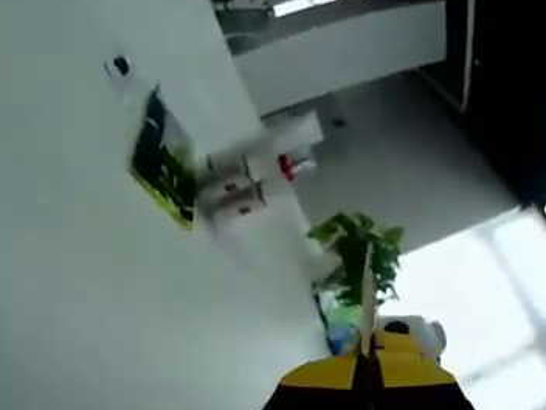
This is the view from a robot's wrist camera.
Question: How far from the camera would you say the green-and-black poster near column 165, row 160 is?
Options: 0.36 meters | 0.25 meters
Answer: 0.36 meters

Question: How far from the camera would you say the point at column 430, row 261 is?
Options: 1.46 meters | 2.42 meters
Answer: 2.42 meters

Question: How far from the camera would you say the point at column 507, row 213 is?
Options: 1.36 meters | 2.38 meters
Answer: 2.38 meters

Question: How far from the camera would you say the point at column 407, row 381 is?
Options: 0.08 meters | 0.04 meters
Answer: 0.08 meters

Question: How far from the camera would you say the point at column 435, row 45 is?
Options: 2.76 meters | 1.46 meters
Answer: 2.76 meters

